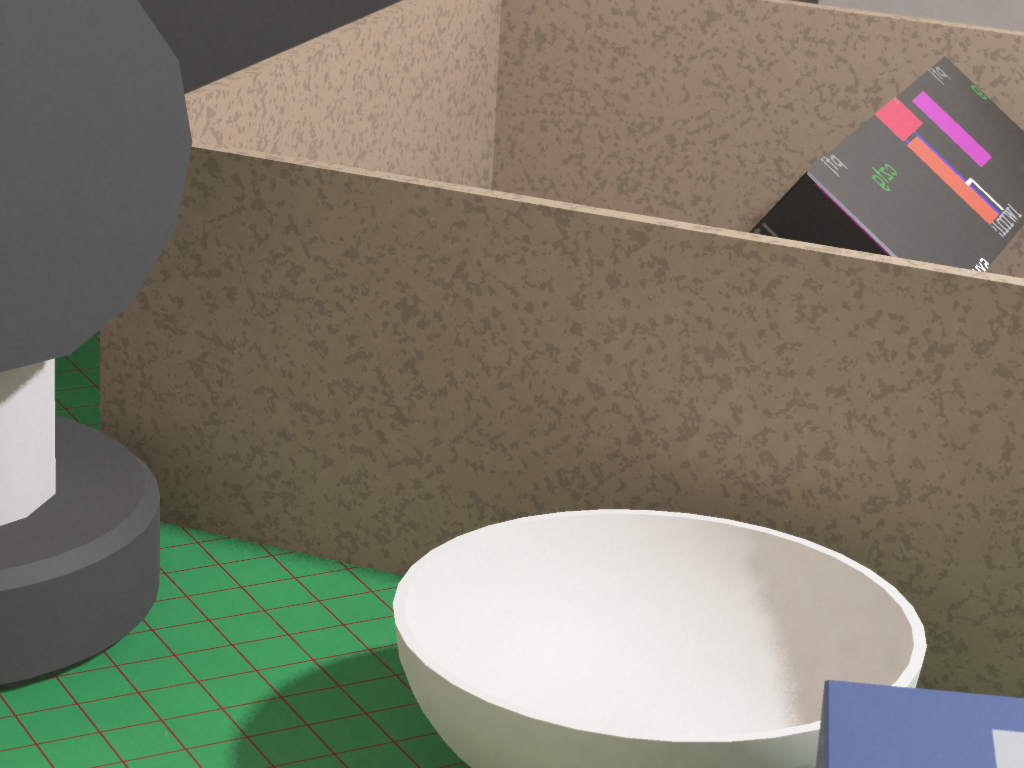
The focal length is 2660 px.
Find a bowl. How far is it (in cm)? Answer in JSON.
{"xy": [642, 641], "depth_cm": 71.7}
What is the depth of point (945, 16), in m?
3.367
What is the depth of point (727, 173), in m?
1.022
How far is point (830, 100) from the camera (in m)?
0.998
